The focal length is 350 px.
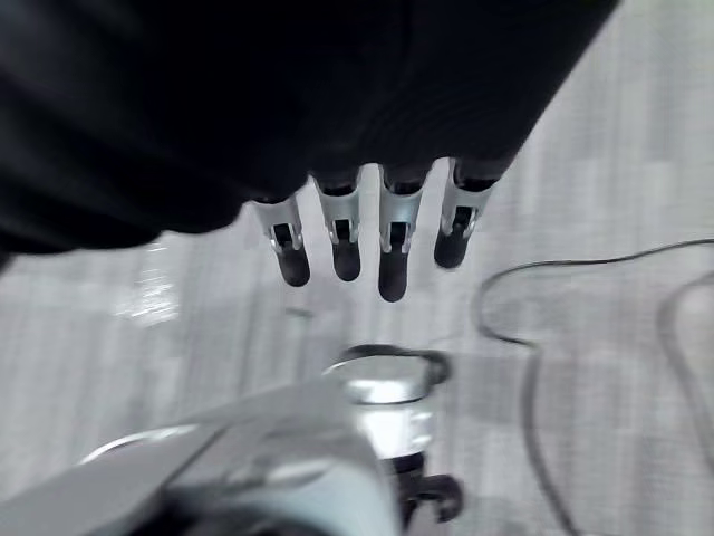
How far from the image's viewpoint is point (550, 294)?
1.874 ft

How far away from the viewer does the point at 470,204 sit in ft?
0.433

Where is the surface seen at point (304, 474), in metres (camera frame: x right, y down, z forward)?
(-0.016, 0.085, 0.158)

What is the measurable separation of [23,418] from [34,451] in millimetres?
64

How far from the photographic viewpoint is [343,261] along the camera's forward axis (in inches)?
7.55

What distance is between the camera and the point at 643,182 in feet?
1.849

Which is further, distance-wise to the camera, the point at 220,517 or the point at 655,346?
the point at 655,346

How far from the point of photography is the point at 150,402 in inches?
24.51

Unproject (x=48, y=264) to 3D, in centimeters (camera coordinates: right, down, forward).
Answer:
(-53.7, -3.8, 65.2)

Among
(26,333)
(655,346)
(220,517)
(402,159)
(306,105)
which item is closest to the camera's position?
(306,105)

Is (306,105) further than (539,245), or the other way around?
(539,245)

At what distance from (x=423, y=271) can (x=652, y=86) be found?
18.58 inches

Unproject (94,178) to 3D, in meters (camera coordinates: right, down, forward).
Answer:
(-0.043, -0.018, 0.061)

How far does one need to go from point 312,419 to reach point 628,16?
0.803 m

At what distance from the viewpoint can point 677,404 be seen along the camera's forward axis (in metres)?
0.523

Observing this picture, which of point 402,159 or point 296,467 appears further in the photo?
point 296,467

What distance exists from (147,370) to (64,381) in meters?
0.163

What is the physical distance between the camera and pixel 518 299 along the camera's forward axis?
1.899 ft

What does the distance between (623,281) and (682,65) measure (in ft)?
1.224

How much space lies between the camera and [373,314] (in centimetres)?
60.2

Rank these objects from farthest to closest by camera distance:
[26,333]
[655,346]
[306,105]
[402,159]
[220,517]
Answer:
[26,333]
[655,346]
[220,517]
[402,159]
[306,105]

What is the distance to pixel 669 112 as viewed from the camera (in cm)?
56.1

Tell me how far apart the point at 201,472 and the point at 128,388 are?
0.578m
